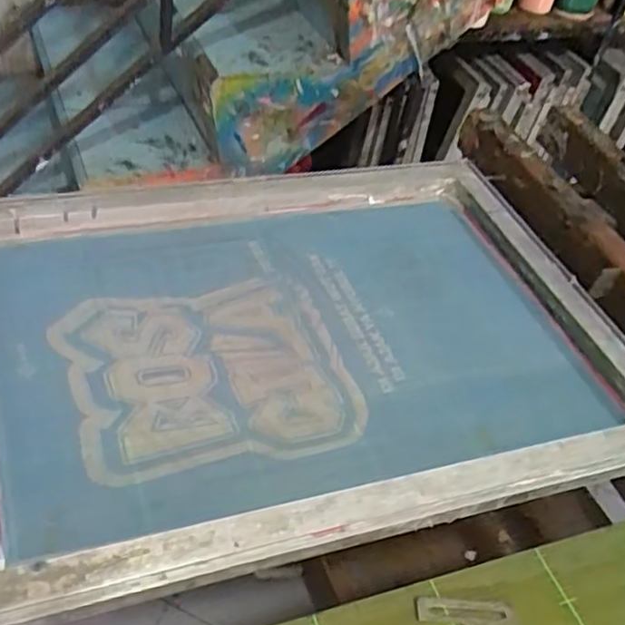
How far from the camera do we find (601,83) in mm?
2030

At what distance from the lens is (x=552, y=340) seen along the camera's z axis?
2.401 feet

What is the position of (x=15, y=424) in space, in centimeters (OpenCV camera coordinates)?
(-25.4, 9.6, 55.7)

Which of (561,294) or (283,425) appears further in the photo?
(561,294)

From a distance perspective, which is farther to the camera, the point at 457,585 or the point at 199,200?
the point at 199,200

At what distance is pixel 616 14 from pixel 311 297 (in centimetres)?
162.6

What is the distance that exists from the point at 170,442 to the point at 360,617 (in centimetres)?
21.4

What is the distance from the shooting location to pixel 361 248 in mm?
783

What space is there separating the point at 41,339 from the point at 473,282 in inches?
18.22

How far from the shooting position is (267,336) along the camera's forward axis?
68.7 centimetres

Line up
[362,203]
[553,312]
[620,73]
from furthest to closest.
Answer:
[620,73] → [362,203] → [553,312]

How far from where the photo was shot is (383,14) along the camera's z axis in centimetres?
145.2

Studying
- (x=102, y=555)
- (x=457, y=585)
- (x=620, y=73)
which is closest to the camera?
(x=102, y=555)

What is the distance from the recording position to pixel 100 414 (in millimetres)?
582

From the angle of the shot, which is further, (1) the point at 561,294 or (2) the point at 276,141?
(2) the point at 276,141

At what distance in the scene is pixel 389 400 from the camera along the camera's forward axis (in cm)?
65.8

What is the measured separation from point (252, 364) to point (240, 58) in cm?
101.1

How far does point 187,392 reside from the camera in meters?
0.616

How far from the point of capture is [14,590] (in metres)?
0.433

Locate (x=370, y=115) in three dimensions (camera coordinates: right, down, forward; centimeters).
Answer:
(13.7, -47.4, 173.0)

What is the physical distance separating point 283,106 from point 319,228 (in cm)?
75.2

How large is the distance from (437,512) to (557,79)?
1.688m

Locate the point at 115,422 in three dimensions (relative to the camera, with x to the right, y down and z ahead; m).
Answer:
(-0.172, 0.096, 0.577)
